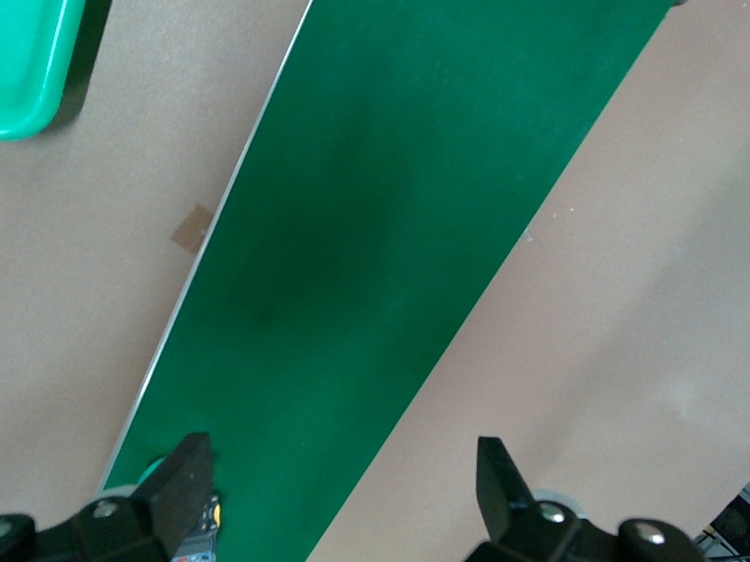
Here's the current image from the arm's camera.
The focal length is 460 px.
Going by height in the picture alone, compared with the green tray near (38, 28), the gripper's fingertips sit lower.
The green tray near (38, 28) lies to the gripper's left.
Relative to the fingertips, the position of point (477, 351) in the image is higher.
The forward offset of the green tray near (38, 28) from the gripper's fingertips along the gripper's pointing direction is 7 cm.
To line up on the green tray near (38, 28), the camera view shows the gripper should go up.
